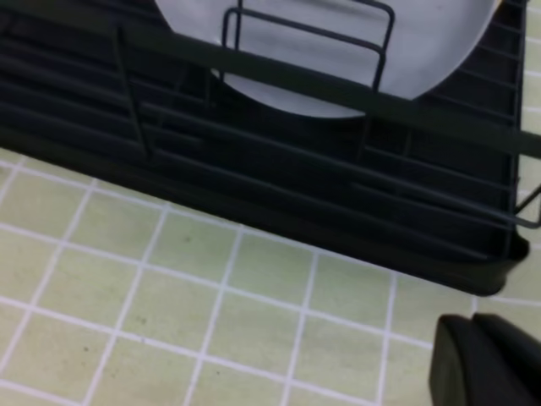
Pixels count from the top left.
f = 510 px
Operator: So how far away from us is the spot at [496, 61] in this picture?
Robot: 15.3 in.
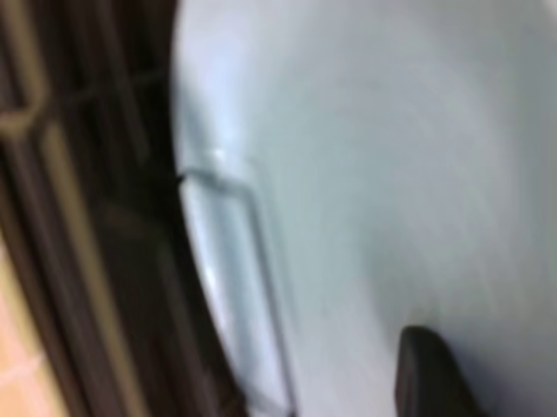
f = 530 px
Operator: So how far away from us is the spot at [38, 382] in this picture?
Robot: 8.2 in.
